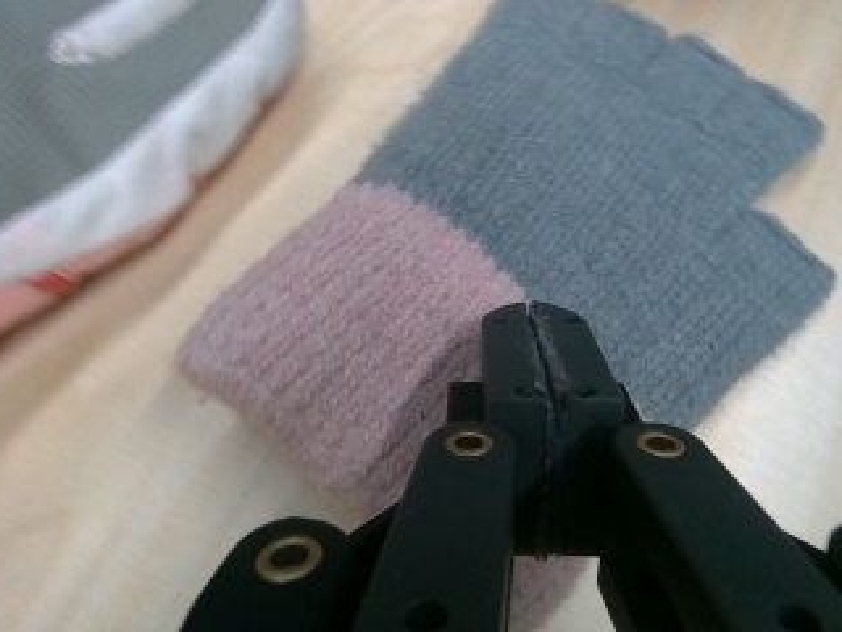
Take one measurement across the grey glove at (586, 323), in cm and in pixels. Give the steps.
True span ≈ 10.1 cm
Edge pixels: (390, 137), (693, 425)
Span in pixels = √((693 - 390)² + (425 - 137)²) = 418 px
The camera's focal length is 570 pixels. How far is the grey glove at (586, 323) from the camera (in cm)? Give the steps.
Depth = focal length × true span / span in pixels = 570 × 10.1 / 418 = 13.8 cm
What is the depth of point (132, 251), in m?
0.13
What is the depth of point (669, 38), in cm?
16.8
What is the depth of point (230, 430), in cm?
11.8
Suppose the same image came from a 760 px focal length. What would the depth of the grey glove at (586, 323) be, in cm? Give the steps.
Depth = focal length × true span / span in pixels = 760 × 10.1 / 418 = 18.4 cm
